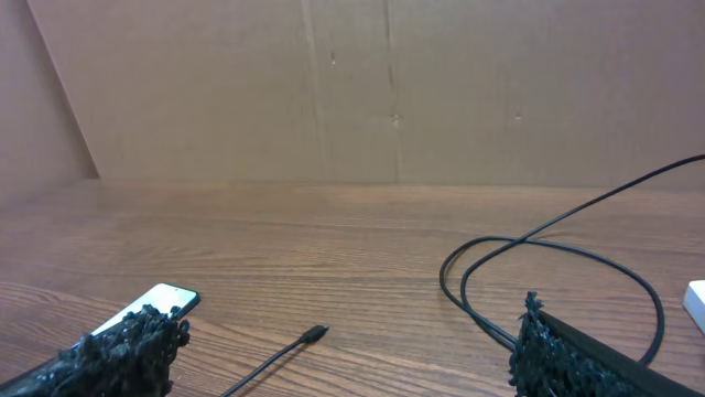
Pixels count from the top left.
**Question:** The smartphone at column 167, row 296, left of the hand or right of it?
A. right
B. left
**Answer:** B. left

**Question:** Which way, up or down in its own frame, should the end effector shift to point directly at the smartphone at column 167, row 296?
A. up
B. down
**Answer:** B. down

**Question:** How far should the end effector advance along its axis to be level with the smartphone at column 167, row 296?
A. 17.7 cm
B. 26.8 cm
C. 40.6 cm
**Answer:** B. 26.8 cm

